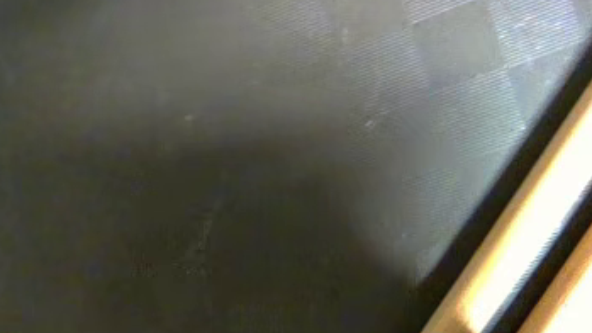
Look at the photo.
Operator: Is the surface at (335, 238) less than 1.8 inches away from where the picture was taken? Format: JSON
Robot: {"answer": false}
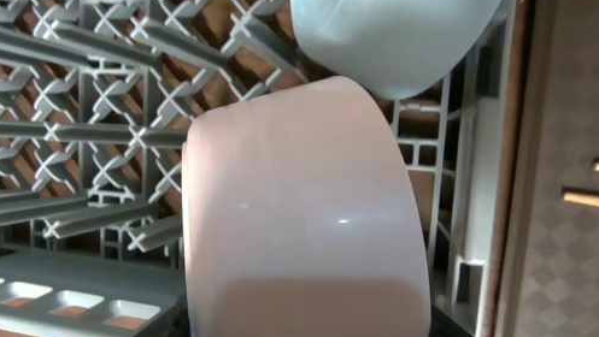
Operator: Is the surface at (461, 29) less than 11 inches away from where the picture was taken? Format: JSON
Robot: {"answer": true}
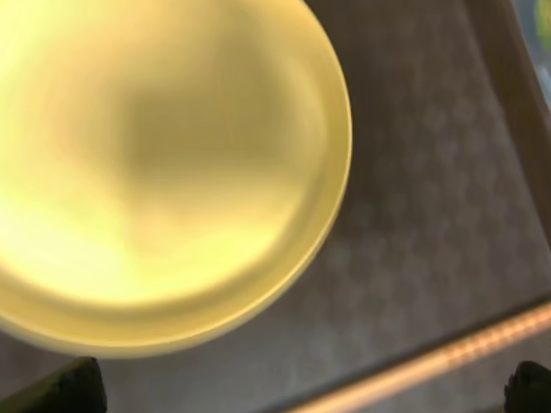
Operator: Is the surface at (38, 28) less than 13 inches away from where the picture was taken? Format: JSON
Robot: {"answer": true}
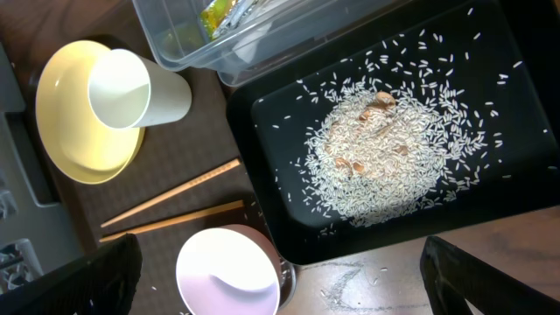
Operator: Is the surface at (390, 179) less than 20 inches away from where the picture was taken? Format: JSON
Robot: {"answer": true}
